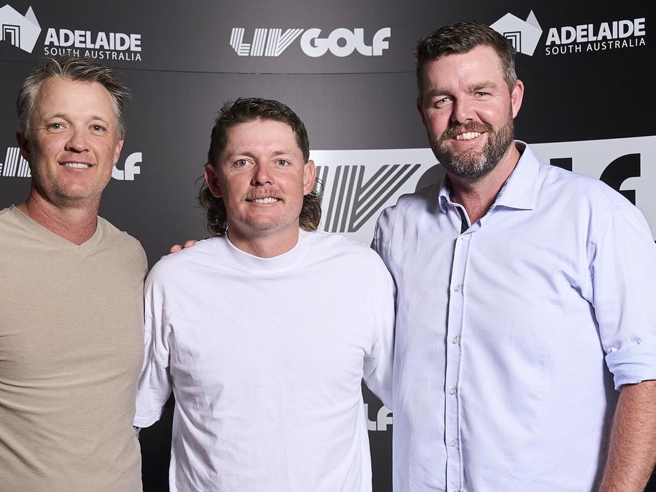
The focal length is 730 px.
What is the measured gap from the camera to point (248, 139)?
1.71 m

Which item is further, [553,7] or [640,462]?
[553,7]

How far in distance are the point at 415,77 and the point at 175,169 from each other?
1057mm

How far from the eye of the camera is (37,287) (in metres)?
1.49

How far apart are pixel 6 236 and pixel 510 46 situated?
120 cm

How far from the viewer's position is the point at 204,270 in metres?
1.68

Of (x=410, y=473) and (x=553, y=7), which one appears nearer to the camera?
(x=410, y=473)

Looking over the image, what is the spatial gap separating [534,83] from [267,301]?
182cm

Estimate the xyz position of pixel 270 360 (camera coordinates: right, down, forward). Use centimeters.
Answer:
(-13, 25, 158)

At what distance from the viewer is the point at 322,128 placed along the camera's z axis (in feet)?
10.1

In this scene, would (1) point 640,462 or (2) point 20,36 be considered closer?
(1) point 640,462

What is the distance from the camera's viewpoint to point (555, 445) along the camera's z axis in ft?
5.05

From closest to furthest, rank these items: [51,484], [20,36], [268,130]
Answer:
1. [51,484]
2. [268,130]
3. [20,36]

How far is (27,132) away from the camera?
5.29 feet

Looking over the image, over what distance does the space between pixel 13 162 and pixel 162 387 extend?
1518 millimetres

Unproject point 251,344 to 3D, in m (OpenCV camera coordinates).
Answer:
(-0.17, 0.21, 1.59)

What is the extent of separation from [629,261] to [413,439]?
61cm

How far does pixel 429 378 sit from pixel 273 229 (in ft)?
1.60

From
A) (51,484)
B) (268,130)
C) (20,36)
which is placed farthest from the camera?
(20,36)

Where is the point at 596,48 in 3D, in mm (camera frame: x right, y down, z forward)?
(1054, -775, 2898)

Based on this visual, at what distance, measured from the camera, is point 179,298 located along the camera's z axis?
64.7 inches

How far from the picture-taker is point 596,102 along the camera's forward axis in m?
2.90

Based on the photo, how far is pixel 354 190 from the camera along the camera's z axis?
3062 mm
